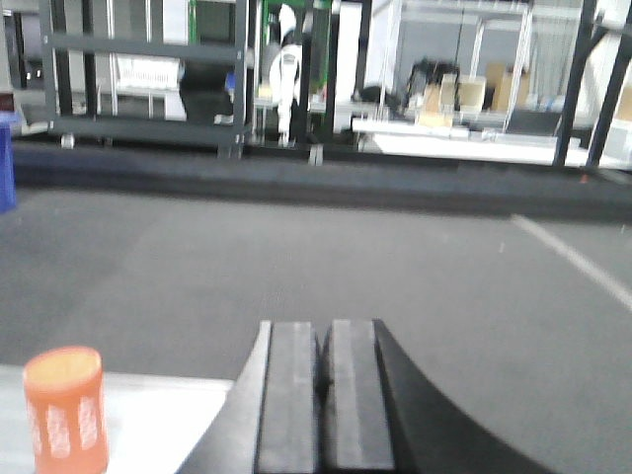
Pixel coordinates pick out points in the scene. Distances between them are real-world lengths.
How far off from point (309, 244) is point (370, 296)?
0.644 feet

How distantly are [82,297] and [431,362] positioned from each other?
407 millimetres

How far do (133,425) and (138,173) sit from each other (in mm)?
716

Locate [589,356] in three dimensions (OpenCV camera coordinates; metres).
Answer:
(0.294, 0.148, 0.529)

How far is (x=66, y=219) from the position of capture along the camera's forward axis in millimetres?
836

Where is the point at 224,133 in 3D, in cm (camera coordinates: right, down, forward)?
(-31.8, -30.1, 168.0)

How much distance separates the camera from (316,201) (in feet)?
3.347

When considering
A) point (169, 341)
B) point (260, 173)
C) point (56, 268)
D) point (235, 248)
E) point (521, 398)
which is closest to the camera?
point (521, 398)

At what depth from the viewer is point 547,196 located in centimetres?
102.9

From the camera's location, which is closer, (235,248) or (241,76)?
(235,248)

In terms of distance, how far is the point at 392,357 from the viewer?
9.9cm

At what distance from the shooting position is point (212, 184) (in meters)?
1.015

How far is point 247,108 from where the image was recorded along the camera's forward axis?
1845mm

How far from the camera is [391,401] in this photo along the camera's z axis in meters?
0.084

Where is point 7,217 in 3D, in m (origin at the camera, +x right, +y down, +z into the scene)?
(-0.522, -0.005, 0.825)

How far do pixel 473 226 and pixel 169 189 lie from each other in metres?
0.625

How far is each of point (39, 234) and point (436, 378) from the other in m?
0.635

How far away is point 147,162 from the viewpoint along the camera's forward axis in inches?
40.20

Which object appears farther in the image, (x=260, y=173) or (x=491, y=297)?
(x=260, y=173)

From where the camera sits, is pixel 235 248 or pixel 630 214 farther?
pixel 630 214

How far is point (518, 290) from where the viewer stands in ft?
2.234

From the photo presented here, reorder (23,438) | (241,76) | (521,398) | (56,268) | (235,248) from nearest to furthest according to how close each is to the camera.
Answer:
(23,438)
(521,398)
(56,268)
(235,248)
(241,76)

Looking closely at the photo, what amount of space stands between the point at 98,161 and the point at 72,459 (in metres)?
0.804
